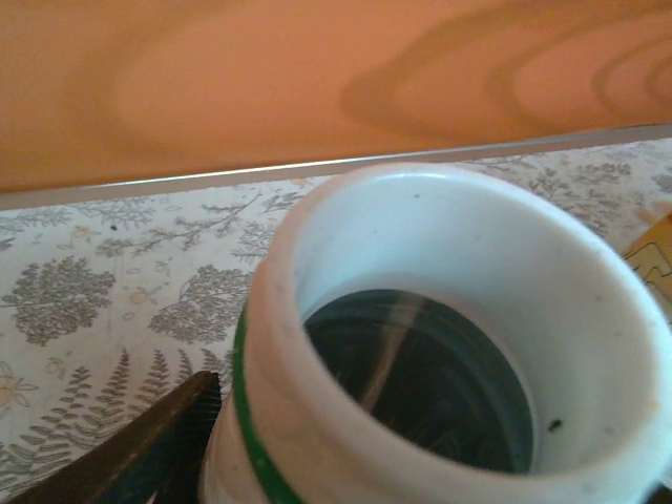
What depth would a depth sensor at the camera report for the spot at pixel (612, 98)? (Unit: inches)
20.7

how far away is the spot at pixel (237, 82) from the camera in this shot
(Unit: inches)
13.0

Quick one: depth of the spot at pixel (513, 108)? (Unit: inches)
18.6

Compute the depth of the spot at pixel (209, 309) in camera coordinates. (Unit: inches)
10.2

